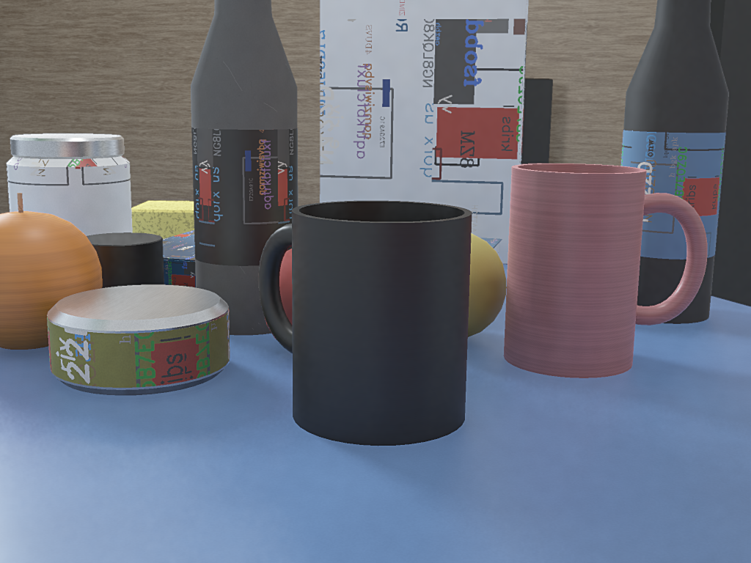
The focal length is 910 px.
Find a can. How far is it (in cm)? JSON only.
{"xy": [138, 339], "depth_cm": 40.2}
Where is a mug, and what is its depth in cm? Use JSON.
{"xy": [586, 267], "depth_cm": 43.3}
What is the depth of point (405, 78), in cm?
72.9
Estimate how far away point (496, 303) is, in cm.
49.3
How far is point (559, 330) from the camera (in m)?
0.441
